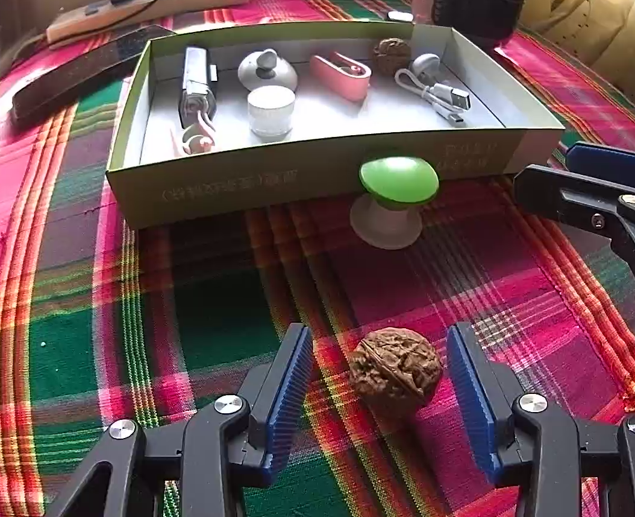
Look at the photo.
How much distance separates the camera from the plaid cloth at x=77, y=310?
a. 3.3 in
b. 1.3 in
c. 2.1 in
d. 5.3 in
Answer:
d.
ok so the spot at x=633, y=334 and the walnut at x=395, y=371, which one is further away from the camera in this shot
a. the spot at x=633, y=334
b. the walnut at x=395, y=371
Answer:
a.
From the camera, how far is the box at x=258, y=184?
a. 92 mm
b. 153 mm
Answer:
b.
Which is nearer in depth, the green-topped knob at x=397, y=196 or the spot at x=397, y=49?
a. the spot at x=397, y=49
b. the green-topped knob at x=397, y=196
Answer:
b.
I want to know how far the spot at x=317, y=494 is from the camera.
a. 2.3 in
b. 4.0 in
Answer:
b.
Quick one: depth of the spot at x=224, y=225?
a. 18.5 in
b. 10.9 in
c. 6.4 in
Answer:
c.
